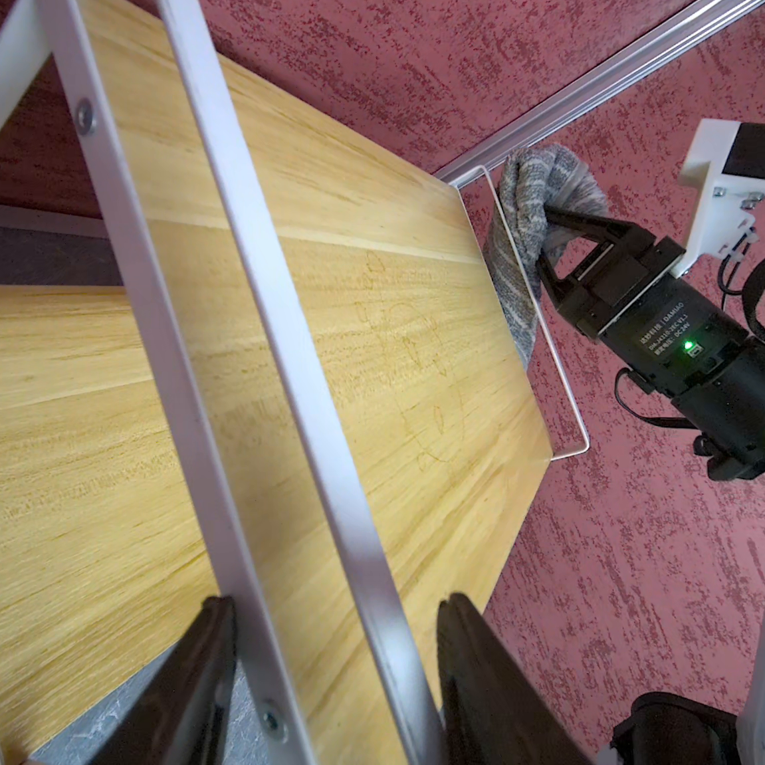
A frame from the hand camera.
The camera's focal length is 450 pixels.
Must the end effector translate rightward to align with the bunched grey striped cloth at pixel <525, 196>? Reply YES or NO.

YES

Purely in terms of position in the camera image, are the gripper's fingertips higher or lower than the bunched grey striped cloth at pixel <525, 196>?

lower

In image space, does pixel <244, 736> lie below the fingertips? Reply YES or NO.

YES

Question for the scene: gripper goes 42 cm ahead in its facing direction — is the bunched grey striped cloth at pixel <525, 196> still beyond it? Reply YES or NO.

NO

